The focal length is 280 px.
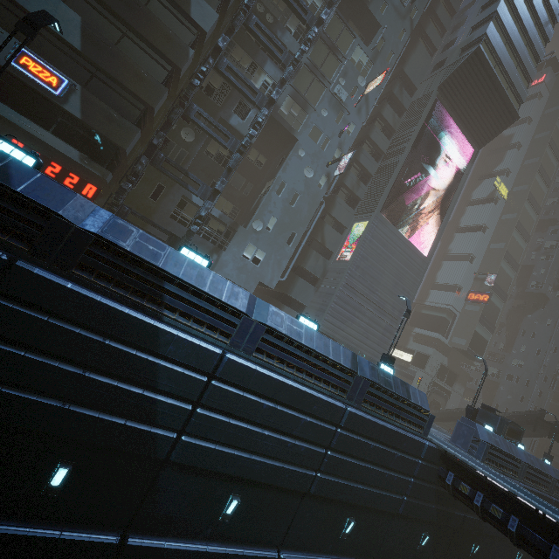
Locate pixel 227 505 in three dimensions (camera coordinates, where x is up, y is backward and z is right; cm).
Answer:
(-786, -973, -181)

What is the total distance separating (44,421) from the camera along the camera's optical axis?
712 centimetres

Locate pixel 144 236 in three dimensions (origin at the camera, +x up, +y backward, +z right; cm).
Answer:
(135, -870, -420)

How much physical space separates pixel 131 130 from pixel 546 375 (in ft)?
243

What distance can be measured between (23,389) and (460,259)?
57037 mm

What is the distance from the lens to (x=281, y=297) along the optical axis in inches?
1046

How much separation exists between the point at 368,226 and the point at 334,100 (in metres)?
11.6

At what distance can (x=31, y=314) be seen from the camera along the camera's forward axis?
6.86 metres

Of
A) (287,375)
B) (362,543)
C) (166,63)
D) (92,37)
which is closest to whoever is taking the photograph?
(287,375)

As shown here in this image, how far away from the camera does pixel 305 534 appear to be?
11.4 metres

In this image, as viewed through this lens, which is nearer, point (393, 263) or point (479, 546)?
point (479, 546)

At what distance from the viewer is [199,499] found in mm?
9305

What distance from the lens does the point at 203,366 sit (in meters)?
8.82

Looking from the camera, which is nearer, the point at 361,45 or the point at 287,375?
the point at 287,375

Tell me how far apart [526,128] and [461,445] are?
202ft

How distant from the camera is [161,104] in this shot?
1692 cm

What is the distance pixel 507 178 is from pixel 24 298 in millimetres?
67665

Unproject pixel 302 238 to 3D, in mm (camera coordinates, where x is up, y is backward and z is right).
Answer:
(4230, -28500, 2360)

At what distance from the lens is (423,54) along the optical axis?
31.4 metres

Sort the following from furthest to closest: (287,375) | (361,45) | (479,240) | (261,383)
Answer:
(479,240)
(361,45)
(287,375)
(261,383)

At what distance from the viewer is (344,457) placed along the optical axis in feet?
38.7

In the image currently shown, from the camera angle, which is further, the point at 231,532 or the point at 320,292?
the point at 320,292

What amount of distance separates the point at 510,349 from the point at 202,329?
71133 millimetres
